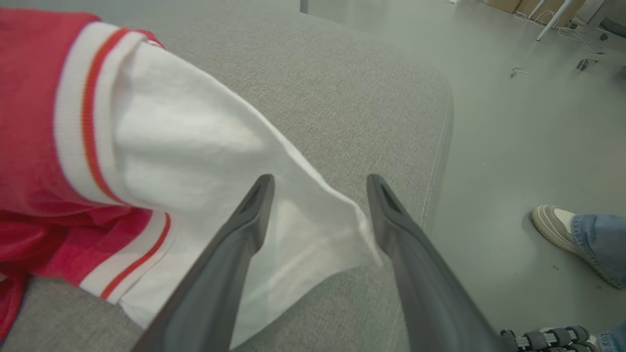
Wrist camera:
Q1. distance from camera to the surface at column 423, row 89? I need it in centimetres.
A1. About 34.0 centimetres.

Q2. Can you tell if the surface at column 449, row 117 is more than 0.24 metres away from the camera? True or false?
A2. True.

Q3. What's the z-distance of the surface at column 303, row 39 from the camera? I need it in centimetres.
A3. About 37.3 centimetres.

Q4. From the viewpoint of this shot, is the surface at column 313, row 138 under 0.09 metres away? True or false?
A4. False.

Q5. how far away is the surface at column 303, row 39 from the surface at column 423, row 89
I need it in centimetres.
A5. About 19.7 centimetres.

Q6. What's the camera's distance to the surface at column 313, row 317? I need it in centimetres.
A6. About 14.1 centimetres.

